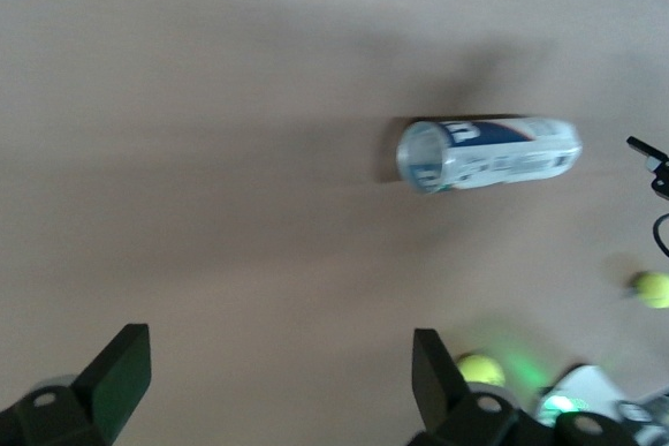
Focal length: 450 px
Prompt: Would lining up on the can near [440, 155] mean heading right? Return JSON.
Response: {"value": true}

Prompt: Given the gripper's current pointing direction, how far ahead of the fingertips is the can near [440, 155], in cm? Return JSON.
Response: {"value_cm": 29.8}

